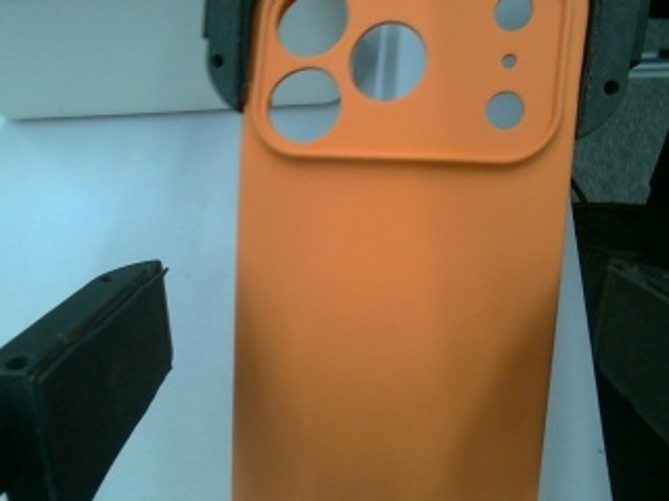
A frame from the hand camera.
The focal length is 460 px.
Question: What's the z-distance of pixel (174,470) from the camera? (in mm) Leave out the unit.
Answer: 197

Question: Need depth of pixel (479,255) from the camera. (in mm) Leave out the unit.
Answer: 91

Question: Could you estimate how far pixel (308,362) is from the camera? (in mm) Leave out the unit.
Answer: 102

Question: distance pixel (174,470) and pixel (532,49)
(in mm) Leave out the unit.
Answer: 205

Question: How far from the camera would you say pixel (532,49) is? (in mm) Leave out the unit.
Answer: 86

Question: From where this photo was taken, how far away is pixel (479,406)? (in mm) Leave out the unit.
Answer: 97

